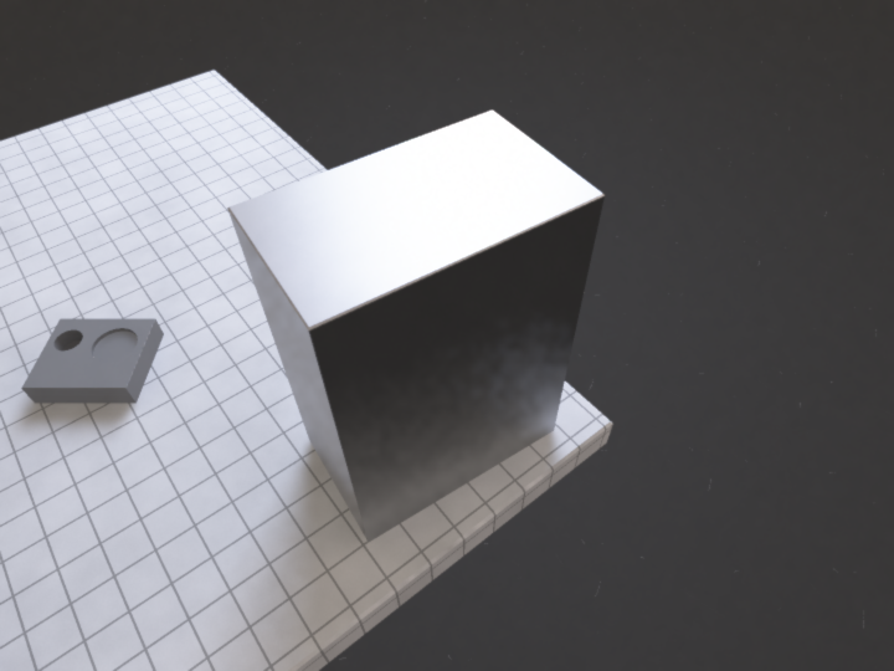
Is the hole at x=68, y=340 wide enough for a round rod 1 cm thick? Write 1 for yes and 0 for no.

1

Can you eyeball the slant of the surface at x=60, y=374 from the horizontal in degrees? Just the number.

0

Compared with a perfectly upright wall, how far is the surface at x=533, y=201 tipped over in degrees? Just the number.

90

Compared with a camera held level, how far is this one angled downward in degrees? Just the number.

50

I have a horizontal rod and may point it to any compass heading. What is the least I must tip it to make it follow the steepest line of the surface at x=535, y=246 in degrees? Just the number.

90

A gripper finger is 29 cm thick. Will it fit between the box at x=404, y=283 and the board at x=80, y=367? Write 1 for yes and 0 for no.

0

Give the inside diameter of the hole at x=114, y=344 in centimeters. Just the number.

3

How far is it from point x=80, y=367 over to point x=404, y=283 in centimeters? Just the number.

33

